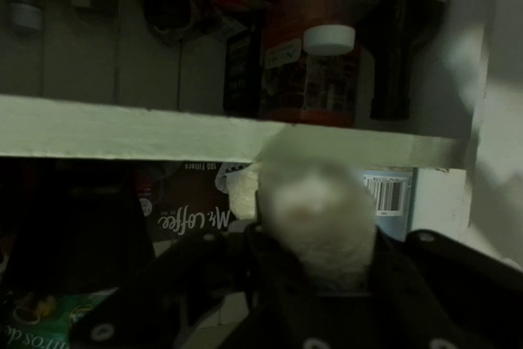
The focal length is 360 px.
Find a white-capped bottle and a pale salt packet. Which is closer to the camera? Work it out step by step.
White-capped bottle: pixel (330, 40), depth ≈ 27.4 cm
Pale salt packet: pixel (325, 227), depth ≈ 11.8 cm
Compare the depths: 11.8 < 27.4
Answer: pale salt packet
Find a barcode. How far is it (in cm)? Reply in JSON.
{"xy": [390, 198], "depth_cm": 29.0}
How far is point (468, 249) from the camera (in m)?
0.12
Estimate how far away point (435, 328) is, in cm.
7.3
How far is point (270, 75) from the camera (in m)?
0.40
